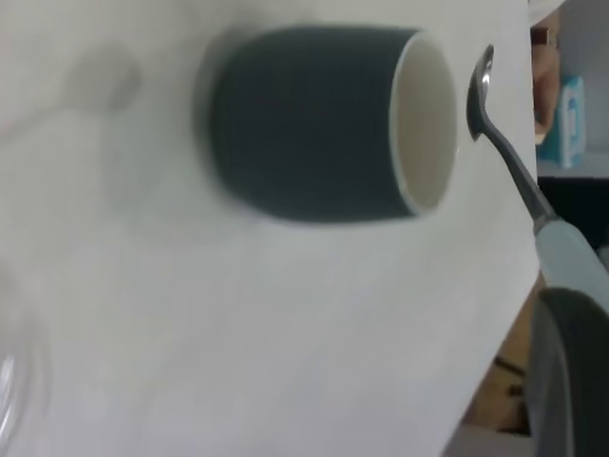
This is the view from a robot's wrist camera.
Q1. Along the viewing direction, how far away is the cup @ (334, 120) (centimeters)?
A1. 29.1 centimeters

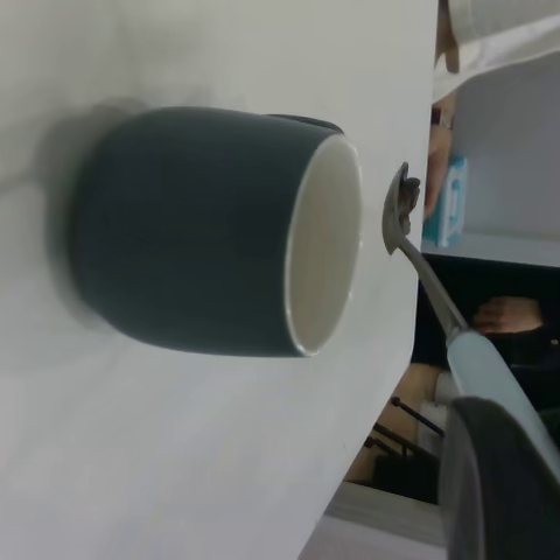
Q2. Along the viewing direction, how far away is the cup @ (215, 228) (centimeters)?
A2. 22.9 centimeters

